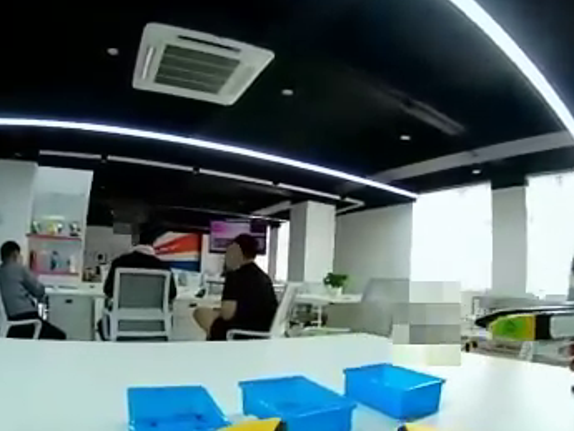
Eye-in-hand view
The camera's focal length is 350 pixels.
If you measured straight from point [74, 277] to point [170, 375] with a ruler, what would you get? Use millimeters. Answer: About 3272 mm apart.
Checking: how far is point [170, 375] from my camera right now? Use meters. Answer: Around 0.698 m.
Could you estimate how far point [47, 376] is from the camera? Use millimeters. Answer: I'd estimate 555 mm.
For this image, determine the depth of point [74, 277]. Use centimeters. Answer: Somewhere near 324.4 cm.
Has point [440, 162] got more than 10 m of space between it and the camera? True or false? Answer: false
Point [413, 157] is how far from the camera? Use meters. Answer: Maybe 4.634 m.
